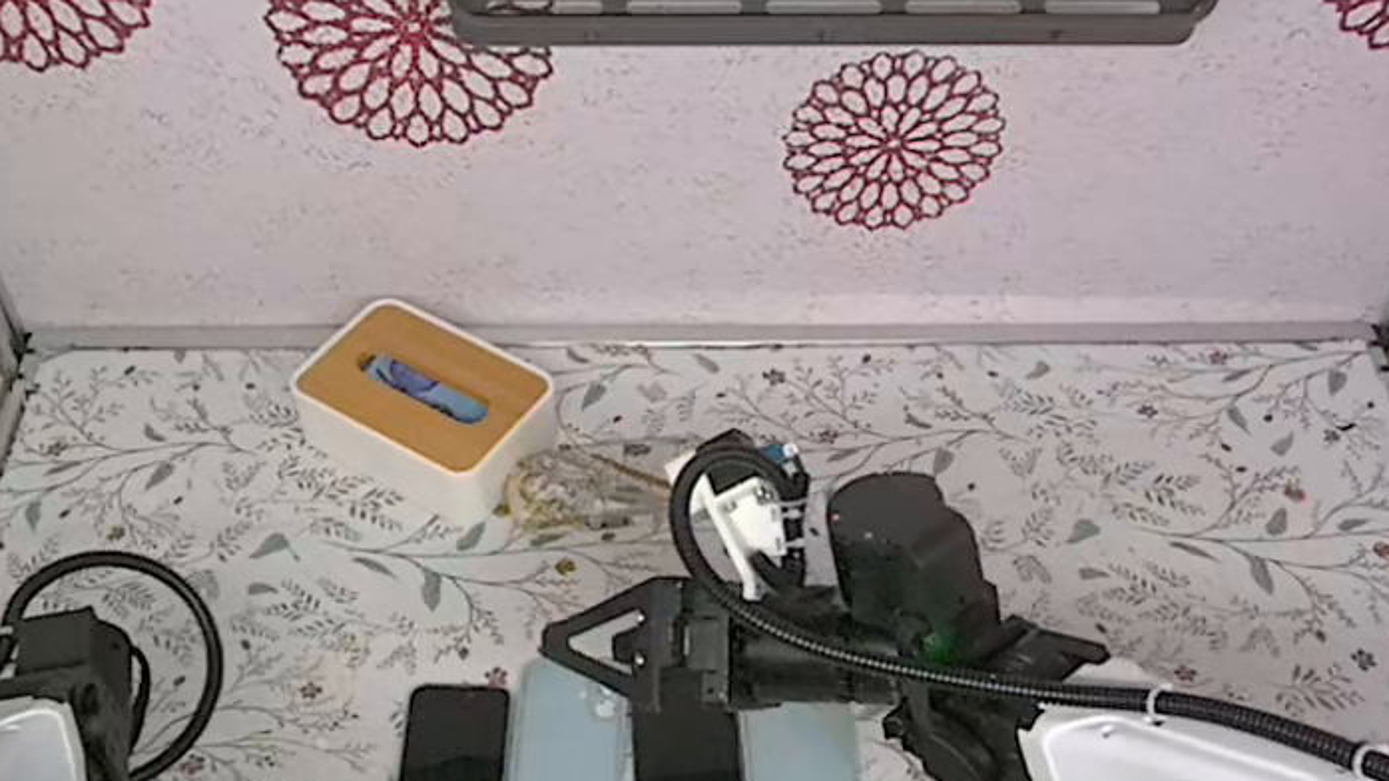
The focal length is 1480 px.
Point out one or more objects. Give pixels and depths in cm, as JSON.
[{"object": "white tissue box wooden lid", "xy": [399, 401], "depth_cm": 112.7}]
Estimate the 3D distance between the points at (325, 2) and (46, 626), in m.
0.496
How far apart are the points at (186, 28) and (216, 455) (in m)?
0.319
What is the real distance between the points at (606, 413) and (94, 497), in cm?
40.0
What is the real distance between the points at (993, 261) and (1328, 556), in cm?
35.0
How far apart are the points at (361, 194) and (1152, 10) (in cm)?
59.5
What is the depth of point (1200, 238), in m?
1.223
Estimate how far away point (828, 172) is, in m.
1.173
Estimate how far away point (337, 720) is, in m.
1.011
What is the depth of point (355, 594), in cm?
107.8
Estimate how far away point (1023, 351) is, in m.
1.240
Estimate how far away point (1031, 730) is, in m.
0.643
